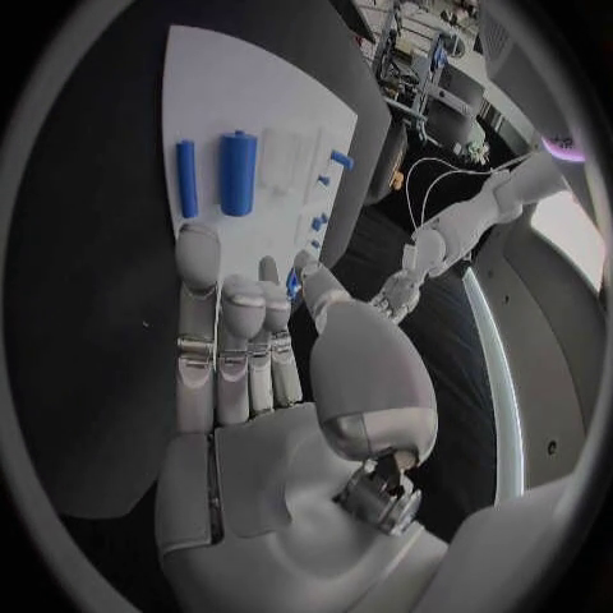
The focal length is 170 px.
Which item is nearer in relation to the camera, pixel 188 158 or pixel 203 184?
pixel 188 158

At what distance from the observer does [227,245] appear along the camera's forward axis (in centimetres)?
18.7

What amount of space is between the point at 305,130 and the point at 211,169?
0.146 m

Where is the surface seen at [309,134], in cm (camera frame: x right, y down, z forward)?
(1.1, -19.9, 20.2)

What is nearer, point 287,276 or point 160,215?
point 160,215

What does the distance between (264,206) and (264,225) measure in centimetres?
2.5

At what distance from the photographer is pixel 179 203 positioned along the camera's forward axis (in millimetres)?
113

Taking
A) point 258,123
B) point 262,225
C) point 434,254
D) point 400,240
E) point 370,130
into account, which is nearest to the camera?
point 258,123

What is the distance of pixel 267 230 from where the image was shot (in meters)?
0.239

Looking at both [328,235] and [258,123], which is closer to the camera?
[258,123]

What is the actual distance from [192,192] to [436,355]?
1.661 meters

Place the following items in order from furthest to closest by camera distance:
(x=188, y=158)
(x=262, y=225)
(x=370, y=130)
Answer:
(x=370, y=130) → (x=262, y=225) → (x=188, y=158)

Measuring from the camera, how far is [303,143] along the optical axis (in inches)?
7.95

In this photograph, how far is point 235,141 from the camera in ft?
0.336

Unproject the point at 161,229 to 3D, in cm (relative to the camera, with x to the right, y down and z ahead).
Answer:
(-12.1, -5.3, 11.3)

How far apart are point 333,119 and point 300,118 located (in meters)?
0.099

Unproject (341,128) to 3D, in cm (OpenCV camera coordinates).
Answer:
(7.6, -27.3, 25.7)

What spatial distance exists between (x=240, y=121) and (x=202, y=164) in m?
0.049

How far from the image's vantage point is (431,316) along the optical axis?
144.9 cm

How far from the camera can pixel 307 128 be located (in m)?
0.191

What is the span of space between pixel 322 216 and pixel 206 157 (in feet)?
0.971

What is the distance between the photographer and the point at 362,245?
1.751 m

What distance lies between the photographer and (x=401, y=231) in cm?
270.3
